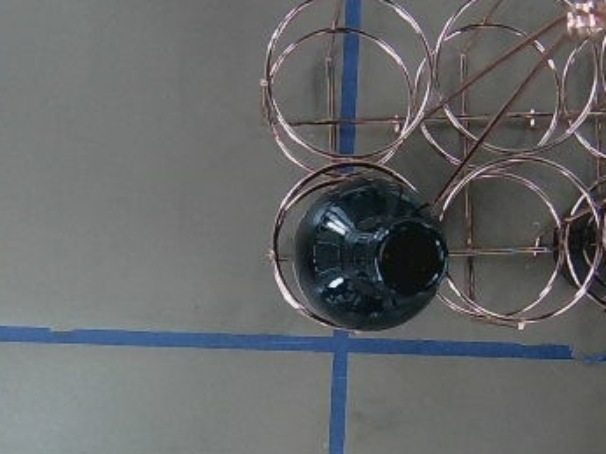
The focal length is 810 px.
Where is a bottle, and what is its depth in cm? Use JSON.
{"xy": [370, 248], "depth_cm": 28.8}
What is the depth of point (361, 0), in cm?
52.6
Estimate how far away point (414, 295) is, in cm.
28.2
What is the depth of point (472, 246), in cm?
53.0
